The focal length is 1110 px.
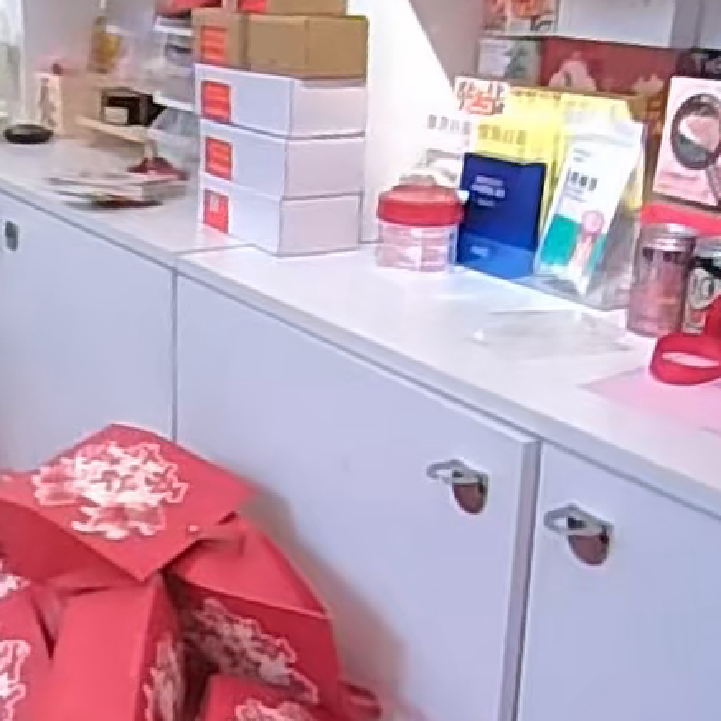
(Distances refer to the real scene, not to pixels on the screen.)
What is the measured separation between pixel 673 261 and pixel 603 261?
115 mm

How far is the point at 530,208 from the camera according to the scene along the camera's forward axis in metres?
1.08

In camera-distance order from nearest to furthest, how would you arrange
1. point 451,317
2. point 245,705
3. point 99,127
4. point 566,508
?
point 566,508, point 245,705, point 451,317, point 99,127

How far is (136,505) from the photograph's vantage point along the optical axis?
940 mm

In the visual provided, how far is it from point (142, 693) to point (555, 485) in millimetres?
333

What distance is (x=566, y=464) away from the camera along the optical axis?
736 millimetres

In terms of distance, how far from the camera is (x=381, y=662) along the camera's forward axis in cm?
93.2

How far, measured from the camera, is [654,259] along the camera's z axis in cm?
90.9

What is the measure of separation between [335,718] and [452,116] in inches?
24.31

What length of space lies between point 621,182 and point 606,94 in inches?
5.28

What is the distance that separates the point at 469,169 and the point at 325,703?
52.3cm

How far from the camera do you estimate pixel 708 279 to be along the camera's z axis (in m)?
0.86

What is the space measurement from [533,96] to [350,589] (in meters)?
0.53

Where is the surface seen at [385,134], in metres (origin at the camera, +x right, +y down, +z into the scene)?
(0.026, -0.238, 1.165)

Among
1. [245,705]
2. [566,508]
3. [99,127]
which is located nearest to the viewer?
[566,508]

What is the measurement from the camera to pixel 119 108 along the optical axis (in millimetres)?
1643

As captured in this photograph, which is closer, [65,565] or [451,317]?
[65,565]

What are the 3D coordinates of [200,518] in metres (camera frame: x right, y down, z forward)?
(-0.134, 0.132, 0.934)

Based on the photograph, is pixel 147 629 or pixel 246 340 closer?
pixel 147 629

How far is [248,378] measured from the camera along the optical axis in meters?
1.06

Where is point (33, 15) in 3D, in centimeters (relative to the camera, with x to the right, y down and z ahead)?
(-54.9, -57.9, 183.2)

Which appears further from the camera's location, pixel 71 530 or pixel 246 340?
pixel 246 340

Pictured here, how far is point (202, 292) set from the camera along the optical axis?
1101mm
